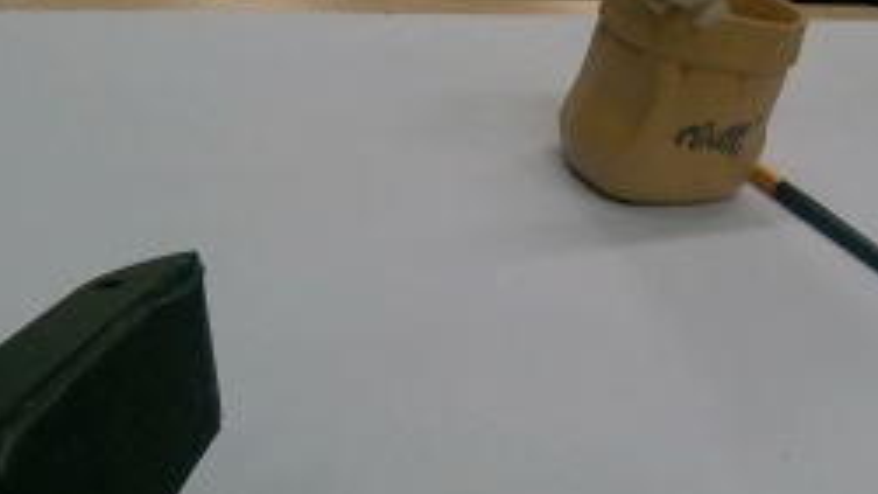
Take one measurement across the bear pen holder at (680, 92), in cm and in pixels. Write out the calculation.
Real size ~ 7.2 cm
Edges: (597, 30), (773, 99)
Apparent size = sqrt((773 - 597)**2 + (99 - 30)**2) = 189 px
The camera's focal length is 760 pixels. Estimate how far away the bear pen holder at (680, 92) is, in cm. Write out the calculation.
Distance from the camera = focal length * real size / apparent size = 760 * 7.2 / 189 = 29.0 cm
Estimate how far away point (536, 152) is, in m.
0.323
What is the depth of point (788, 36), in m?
0.276
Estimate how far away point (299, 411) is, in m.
0.184
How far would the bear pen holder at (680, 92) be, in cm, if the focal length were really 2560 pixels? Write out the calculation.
Distance from the camera = focal length * real size / apparent size = 2560 * 7.2 / 189 = 97.5 cm
